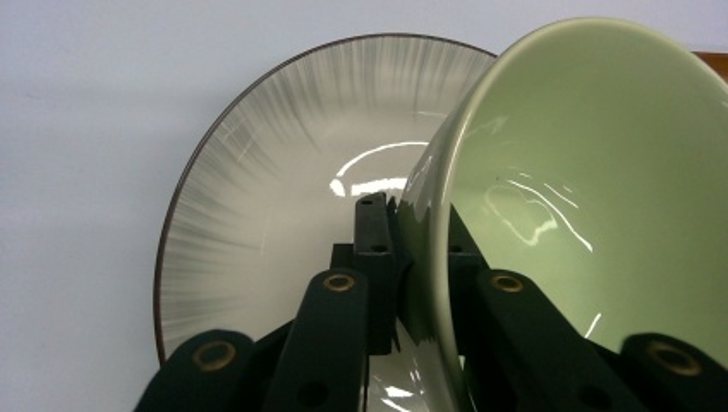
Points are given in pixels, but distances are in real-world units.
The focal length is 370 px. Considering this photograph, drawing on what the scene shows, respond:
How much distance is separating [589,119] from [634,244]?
0.199 feet

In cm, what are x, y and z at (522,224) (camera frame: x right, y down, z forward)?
(7.2, 0.8, 17.0)

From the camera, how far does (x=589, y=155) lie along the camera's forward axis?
156 millimetres

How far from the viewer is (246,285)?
0.132 metres

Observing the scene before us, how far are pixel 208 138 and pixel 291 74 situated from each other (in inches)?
1.46

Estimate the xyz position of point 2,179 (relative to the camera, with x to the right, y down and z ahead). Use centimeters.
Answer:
(-12.2, -0.9, 12.5)

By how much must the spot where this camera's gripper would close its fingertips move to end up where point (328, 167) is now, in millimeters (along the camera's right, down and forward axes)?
(-24, -23, 37)

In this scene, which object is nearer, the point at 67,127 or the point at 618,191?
the point at 67,127

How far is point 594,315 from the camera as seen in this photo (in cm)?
16.4

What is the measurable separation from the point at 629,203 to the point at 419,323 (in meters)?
0.128

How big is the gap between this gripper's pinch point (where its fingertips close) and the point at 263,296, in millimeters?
56

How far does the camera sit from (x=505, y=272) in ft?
0.246

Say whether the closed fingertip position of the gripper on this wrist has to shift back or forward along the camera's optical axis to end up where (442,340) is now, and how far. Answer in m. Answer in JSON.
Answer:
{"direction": "back", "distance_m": 0.043}

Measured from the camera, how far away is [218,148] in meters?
0.120

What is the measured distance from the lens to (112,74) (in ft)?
0.464

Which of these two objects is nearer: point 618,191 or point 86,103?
point 86,103

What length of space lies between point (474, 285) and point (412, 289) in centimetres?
1.6

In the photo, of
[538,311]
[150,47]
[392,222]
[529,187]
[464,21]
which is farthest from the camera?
[464,21]

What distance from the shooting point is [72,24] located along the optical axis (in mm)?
142

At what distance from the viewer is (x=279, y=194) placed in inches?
5.58

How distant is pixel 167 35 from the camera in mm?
150

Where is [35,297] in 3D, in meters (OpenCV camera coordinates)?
(-0.107, 0.030, 0.120)

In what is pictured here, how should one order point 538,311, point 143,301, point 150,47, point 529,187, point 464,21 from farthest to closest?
point 464,21
point 529,187
point 150,47
point 143,301
point 538,311

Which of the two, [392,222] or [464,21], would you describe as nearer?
[392,222]

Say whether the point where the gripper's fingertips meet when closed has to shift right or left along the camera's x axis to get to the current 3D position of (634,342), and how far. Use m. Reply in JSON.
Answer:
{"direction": "right", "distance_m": 0.034}

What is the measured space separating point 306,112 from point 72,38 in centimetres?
9.3

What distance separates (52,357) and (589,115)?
20.2cm
